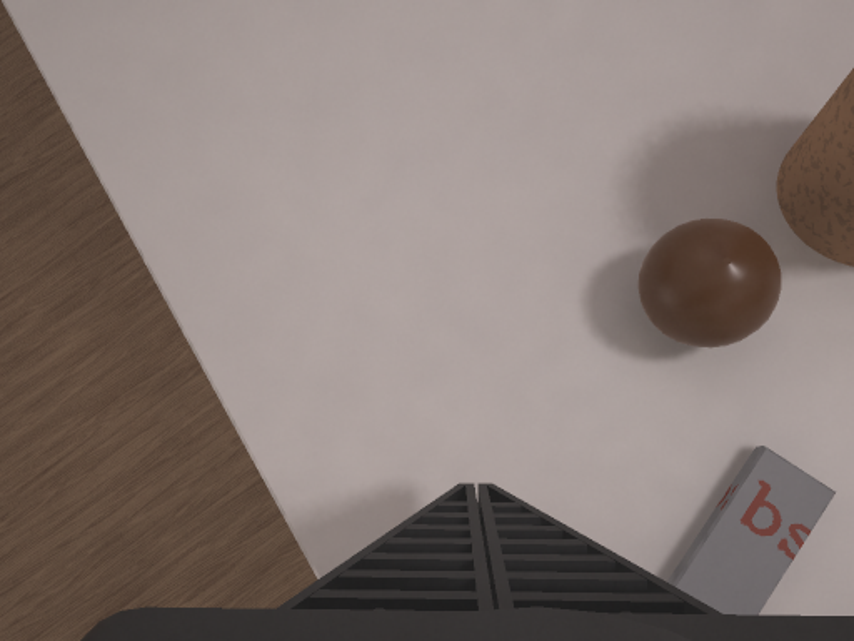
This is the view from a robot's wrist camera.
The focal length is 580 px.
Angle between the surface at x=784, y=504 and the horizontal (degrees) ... 0
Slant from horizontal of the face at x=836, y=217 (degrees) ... 89
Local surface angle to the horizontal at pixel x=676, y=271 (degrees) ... 39
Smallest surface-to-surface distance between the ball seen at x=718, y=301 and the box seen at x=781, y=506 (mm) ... 32
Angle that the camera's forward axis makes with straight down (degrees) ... 18
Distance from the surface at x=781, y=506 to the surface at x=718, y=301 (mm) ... 65
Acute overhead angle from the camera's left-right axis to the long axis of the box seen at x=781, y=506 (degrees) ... 53
